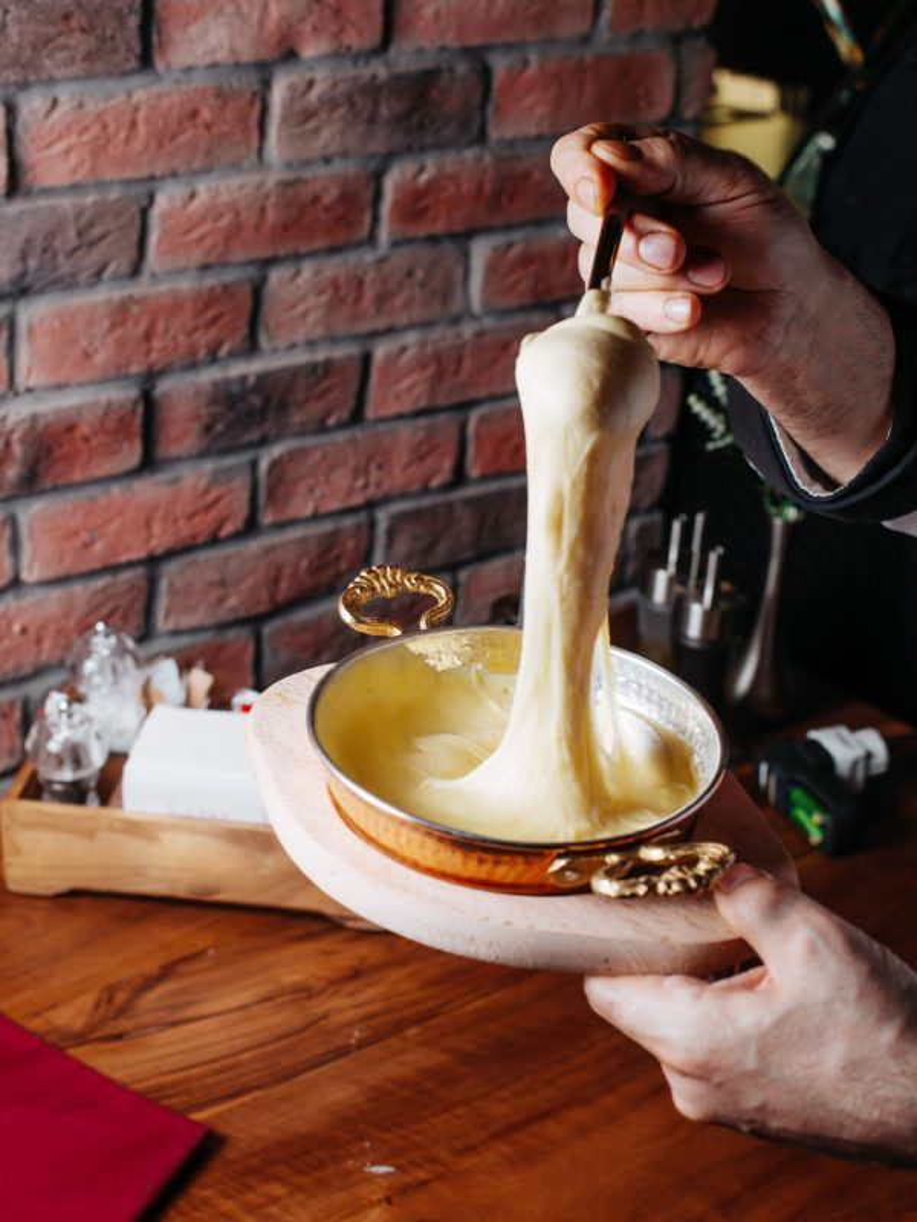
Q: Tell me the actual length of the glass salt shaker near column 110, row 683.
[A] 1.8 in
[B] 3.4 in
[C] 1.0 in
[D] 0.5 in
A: B
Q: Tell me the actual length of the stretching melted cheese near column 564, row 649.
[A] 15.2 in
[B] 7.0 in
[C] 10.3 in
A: C
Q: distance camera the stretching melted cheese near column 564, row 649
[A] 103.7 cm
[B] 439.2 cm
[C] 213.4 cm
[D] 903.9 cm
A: A
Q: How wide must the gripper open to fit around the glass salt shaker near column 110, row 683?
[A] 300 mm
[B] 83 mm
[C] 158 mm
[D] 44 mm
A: D
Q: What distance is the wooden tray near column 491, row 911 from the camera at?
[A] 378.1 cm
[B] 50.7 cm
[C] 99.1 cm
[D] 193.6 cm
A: C
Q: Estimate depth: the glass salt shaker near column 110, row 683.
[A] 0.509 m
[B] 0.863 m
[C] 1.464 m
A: C
